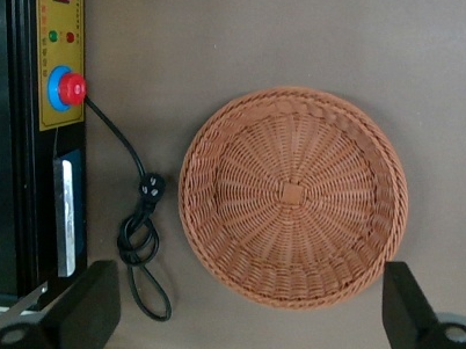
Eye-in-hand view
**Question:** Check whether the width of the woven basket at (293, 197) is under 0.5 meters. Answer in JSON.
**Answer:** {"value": true}

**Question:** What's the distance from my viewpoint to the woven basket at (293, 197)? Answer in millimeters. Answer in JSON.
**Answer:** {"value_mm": 606}

